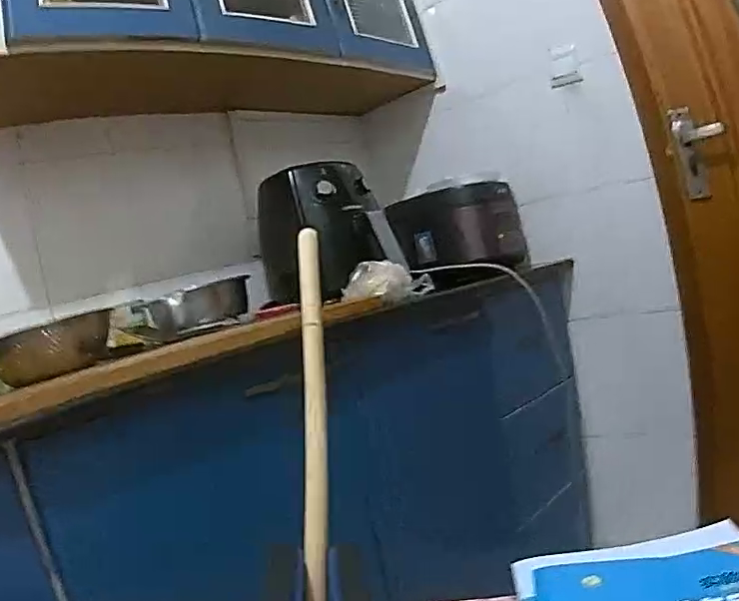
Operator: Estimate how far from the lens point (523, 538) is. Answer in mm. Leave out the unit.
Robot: 1166
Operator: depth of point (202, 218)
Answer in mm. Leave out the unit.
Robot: 1306
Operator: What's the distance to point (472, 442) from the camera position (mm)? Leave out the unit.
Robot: 1067
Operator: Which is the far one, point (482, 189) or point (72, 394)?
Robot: point (482, 189)
